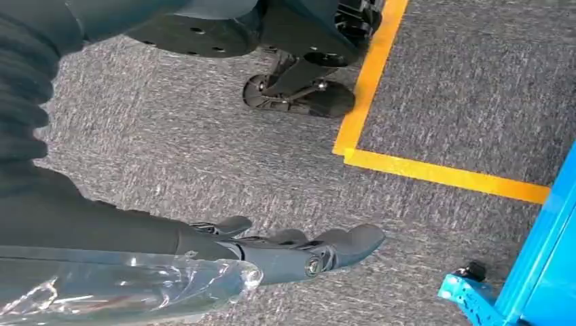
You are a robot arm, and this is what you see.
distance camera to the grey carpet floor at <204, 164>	653 millimeters.
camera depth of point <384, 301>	577 millimeters.
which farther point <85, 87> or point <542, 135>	Point <85, 87>.
